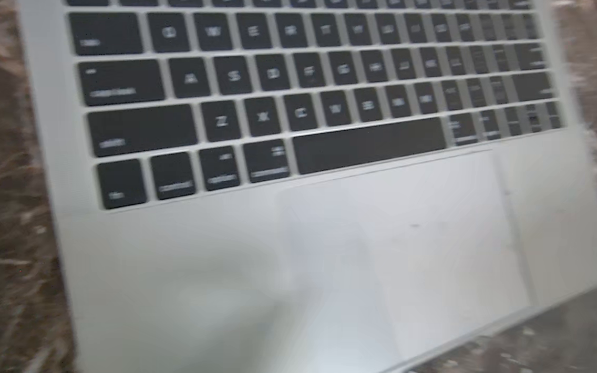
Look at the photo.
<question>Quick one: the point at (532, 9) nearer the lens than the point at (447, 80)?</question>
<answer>no</answer>
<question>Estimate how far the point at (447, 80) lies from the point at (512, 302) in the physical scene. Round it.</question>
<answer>5 inches</answer>
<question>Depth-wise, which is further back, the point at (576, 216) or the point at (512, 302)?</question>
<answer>the point at (576, 216)</answer>
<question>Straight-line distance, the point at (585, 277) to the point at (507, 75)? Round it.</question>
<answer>5 inches</answer>
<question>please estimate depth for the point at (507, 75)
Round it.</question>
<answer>9 inches</answer>
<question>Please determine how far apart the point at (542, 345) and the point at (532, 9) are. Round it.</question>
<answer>8 inches</answer>
